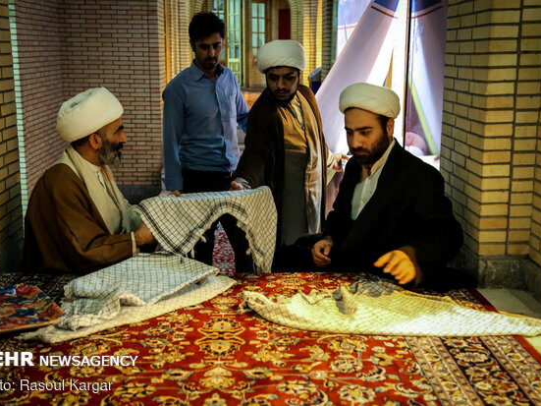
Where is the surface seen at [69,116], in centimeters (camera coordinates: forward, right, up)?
(372, -115, 50)

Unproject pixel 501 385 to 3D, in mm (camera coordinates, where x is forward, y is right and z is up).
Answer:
(2527, 887, -703)

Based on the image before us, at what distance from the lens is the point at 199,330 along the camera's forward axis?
2.97 metres

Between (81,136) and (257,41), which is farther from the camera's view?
(257,41)

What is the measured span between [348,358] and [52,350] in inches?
49.4

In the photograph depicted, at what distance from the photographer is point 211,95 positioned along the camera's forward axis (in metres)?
5.42

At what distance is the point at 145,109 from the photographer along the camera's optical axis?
10.6 metres

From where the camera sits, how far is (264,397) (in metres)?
2.41

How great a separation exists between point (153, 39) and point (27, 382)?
8609 mm

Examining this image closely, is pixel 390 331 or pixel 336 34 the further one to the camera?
pixel 336 34

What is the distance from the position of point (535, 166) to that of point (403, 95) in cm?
272

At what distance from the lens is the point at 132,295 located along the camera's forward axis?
3.09 meters

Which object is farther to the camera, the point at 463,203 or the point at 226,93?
the point at 226,93

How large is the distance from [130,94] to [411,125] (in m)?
6.01

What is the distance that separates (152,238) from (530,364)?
205 centimetres

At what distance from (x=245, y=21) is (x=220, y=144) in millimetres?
19467

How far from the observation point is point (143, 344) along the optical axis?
2.82 m

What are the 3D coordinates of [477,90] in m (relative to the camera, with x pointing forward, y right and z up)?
(3.61, 1.14, 0.62)

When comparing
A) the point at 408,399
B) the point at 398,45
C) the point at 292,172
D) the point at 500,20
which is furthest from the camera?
the point at 398,45

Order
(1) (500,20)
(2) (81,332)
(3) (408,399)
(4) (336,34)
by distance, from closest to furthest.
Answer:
1. (3) (408,399)
2. (2) (81,332)
3. (1) (500,20)
4. (4) (336,34)

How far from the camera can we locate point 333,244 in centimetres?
379

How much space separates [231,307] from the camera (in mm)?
3253

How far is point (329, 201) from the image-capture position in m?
6.49
